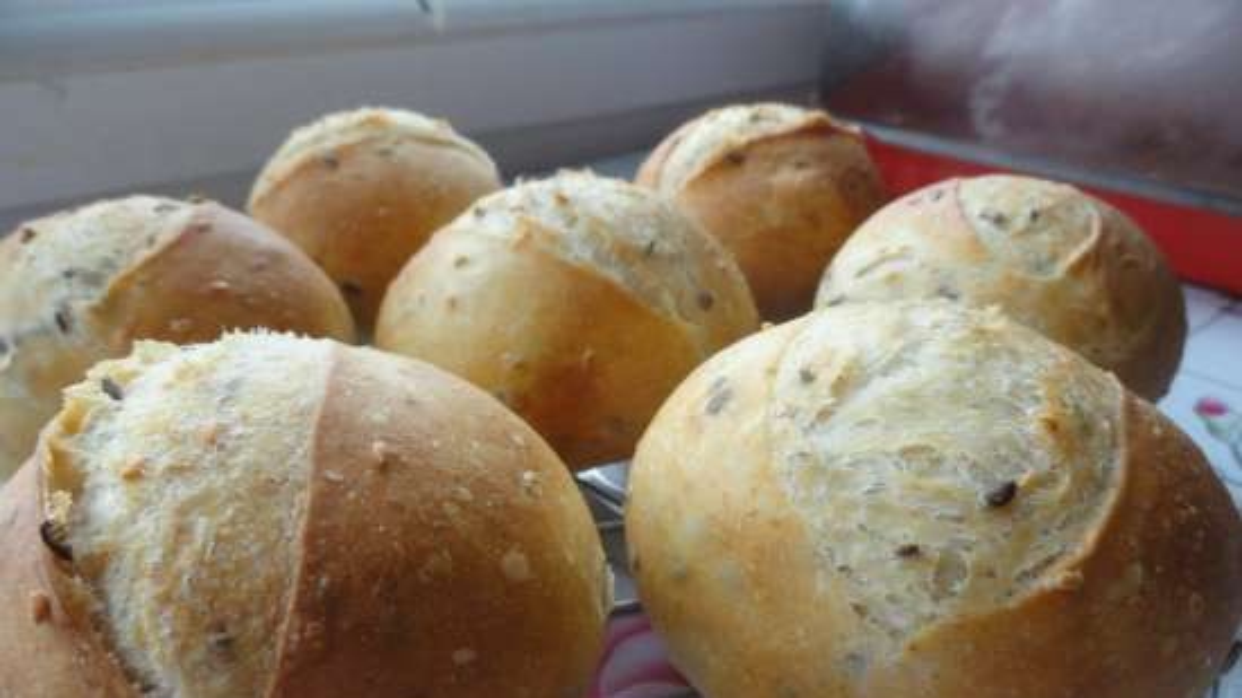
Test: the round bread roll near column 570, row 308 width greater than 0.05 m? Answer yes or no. Yes.
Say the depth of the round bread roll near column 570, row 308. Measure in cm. 39.4 cm.
